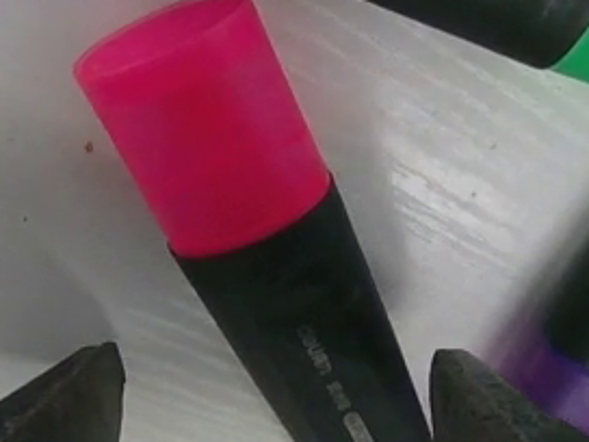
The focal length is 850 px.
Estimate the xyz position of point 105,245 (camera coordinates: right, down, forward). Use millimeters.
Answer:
(-31, 4, 140)

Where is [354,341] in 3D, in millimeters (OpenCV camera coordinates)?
(10, 20, 142)

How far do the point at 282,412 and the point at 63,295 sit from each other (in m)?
0.044

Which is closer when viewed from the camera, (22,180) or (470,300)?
(22,180)

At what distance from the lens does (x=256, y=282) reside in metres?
0.130

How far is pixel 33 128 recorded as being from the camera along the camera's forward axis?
5.01 inches

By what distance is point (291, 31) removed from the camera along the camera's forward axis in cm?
12.6

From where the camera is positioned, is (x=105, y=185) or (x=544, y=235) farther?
(x=544, y=235)

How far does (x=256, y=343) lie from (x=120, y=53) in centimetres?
5.2

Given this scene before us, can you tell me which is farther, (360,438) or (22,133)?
(360,438)

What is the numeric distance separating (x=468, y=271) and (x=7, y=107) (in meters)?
0.084

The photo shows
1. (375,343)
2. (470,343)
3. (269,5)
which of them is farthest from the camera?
(470,343)

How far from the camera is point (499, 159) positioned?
14.4 cm

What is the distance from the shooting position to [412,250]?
0.151m

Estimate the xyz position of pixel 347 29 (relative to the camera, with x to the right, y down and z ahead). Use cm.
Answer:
(0.8, -2.8, 12.8)

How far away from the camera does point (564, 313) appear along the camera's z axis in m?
0.156

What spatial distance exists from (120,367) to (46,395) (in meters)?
0.035

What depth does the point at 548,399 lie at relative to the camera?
0.159 m

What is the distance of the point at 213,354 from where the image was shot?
0.510ft

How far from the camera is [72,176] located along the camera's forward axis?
132 millimetres

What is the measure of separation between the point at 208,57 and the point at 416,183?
0.157 ft

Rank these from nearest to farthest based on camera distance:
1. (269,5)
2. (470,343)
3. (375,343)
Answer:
1. (269,5)
2. (375,343)
3. (470,343)
